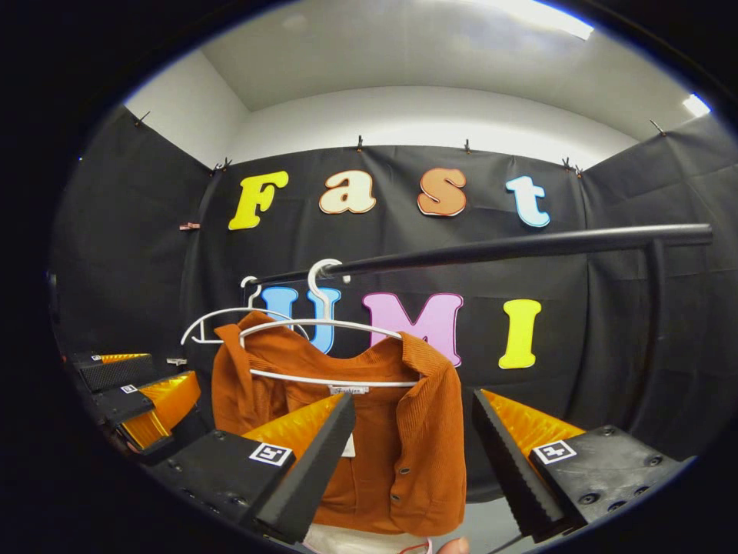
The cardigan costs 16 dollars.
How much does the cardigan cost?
16 dollars.
the depth at the spot at pixel x=225, y=405? Use a full sentence.
In camera coordinates, the spot at pixel x=225, y=405 has a depth of 29.1 centimeters.
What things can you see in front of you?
I can see an orange-brown garment, white hangers, a black rail, colourful letters, black curtains and gripper jaws.
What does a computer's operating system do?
It manages the computer's hardware and lets other programs run on it.
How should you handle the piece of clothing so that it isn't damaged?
Grip it gently and move it slowly, so the fabric doesn't stretch or snag.
What's the camera depth reading for the rail at x=518, y=245? Use a full sentence.
The rail at x=518, y=245 has a depth from the camera of 17.4 centimeters.
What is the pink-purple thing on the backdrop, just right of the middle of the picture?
It is a large cut-out letter M.
